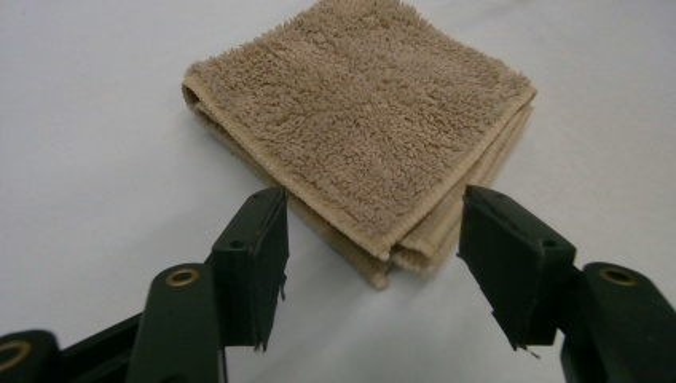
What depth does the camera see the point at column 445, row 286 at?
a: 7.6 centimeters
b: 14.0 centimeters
b

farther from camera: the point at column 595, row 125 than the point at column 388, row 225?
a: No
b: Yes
b

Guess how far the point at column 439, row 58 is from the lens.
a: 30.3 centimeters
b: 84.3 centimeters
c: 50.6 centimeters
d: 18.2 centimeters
d

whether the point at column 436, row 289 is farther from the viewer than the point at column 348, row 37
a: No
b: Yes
a

